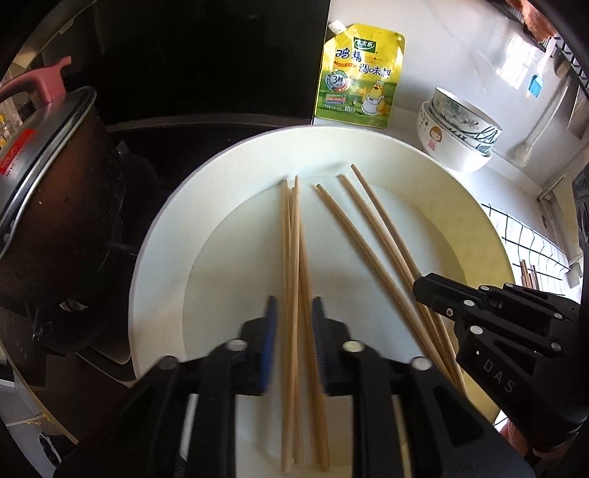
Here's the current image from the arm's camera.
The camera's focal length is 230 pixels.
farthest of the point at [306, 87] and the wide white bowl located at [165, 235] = The point at [306, 87].
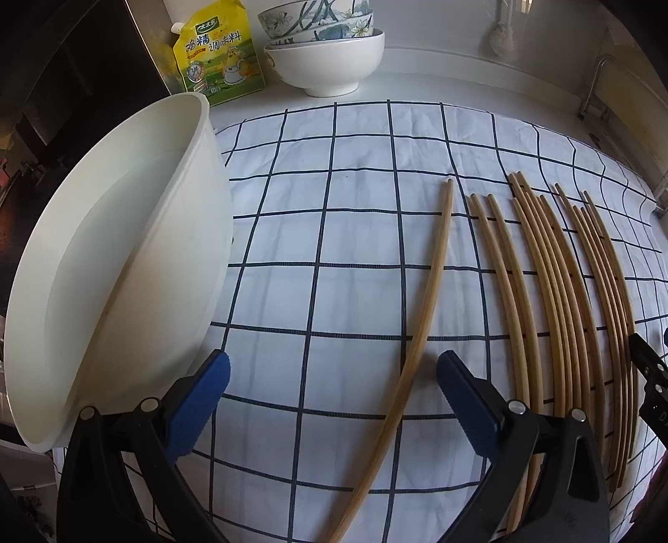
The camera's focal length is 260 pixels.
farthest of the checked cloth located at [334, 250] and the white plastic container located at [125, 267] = The checked cloth.
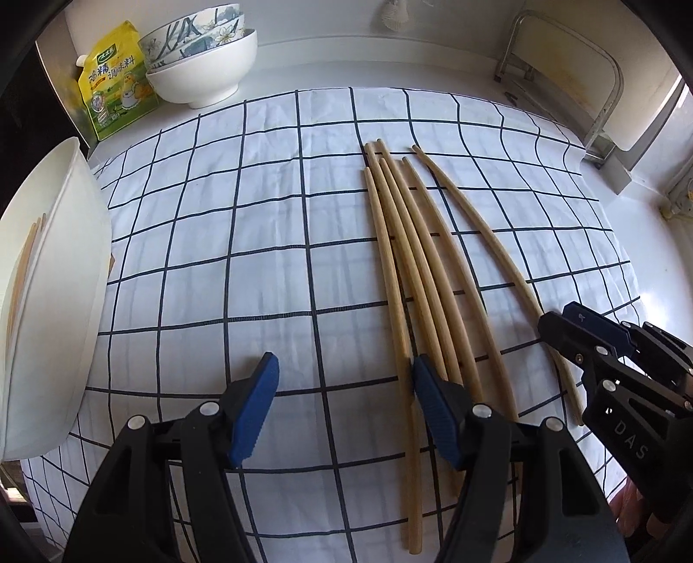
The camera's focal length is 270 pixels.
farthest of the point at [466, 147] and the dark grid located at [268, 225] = The point at [466, 147].
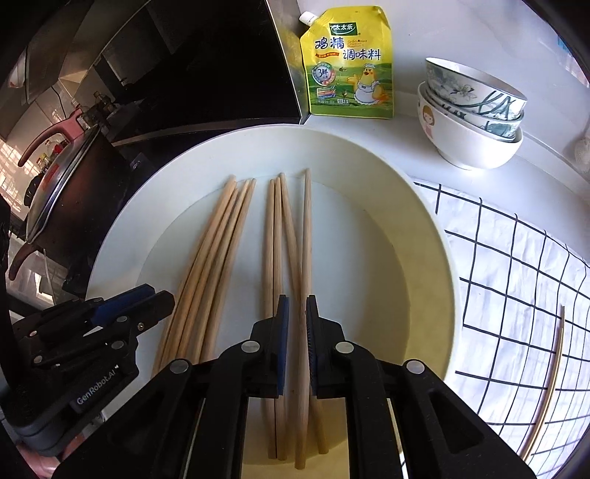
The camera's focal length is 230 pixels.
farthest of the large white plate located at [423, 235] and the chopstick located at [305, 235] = The chopstick.
